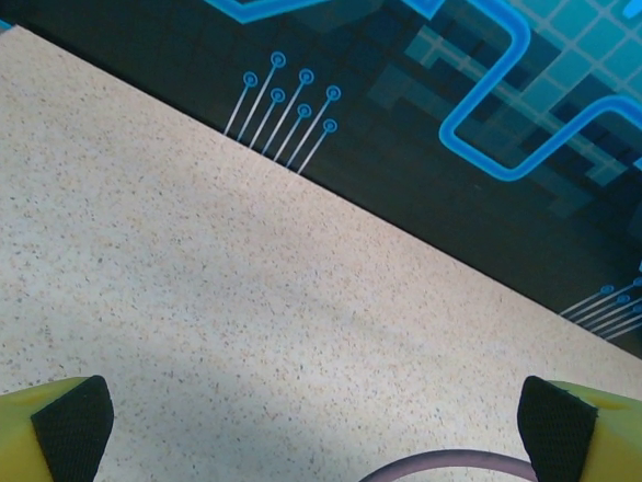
### What's the distance to the spot at (459, 201) from the camera position? No need to be exact. Tell me briefly.
Roughly 59 centimetres from the viewpoint.

### How far off is the spot at (609, 379) from whoever took this picture? No need to be exact. Tell me briefly.
Maybe 68 centimetres.

### Tell me the distance from the viewpoint to the spot at (201, 351). No need to be exact. Answer in a sentence.
The spot at (201, 351) sits about 37 centimetres away.

### the depth at the spot at (86, 213)? No need to be exact. Answer in a sentence.
That's 39 centimetres.

